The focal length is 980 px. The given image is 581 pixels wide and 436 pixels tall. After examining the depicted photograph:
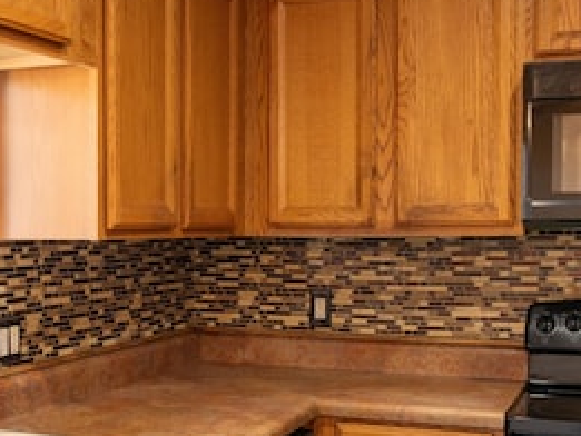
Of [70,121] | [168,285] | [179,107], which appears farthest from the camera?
[168,285]

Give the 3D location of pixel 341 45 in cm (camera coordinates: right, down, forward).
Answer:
(14, -50, 298)

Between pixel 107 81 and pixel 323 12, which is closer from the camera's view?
pixel 107 81

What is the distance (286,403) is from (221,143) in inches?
31.8

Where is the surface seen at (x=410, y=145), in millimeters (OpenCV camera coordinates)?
(336, -202, 2912)

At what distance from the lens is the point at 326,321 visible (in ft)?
10.5

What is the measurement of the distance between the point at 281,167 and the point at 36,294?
92 centimetres

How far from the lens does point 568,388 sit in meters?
2.88

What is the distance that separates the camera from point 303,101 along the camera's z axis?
301cm

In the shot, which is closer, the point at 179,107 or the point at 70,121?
the point at 70,121

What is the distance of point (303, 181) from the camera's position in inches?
118

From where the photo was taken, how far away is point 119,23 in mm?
2277

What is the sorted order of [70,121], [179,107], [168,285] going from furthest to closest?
1. [168,285]
2. [179,107]
3. [70,121]

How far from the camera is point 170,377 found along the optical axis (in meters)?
2.98

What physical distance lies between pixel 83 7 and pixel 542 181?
1278mm

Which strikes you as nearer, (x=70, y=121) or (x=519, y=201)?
(x=70, y=121)

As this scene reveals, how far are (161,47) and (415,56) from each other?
79 centimetres

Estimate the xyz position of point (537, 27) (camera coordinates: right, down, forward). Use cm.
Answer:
(65, -51, 282)

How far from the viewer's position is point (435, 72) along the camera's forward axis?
2900mm

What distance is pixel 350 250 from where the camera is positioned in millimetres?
3200

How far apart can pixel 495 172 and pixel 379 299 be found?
57 cm

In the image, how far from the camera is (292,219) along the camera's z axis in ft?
9.87

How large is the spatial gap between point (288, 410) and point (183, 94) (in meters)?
0.88
